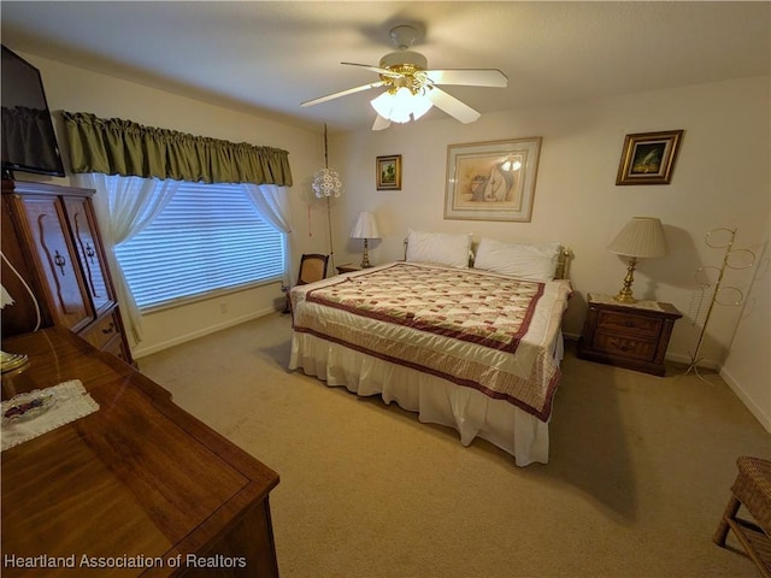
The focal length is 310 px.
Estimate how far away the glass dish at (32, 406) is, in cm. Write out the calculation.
Edge pixels: (2, 411), (55, 403)
Real size ≈ 15.1 cm
Apparent size = √((55 − 2)² + (411 − 403)²) = 54 px
Distance from the camera = focal length × real size / apparent size = 310 × 15.1 / 54 = 86.7 cm
